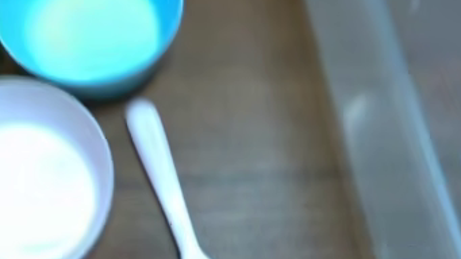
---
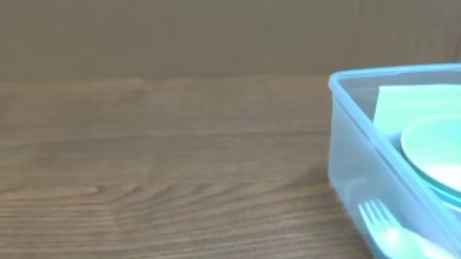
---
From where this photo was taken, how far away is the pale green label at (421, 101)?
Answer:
400 millimeters from the camera.
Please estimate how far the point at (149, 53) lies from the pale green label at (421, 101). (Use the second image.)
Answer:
Just about 338 millimeters.
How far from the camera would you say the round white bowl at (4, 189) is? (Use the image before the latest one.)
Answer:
The depth is 257 millimeters.
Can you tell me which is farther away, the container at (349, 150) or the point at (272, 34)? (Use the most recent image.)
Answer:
The point at (272, 34), it's more distant.
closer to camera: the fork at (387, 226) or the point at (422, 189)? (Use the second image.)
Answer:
Looks like the point at (422, 189).
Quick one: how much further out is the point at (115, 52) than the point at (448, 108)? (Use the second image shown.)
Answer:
170 millimeters, approximately.
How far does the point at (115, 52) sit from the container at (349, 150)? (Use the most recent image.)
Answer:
About 356 millimeters.
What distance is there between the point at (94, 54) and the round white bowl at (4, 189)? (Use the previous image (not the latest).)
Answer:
approx 110 millimeters
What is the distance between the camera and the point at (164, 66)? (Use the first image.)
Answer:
That's 306 millimeters.
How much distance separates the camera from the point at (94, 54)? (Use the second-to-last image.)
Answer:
About 301 millimeters from the camera.
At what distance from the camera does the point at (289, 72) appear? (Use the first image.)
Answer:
It's 319 millimeters away.
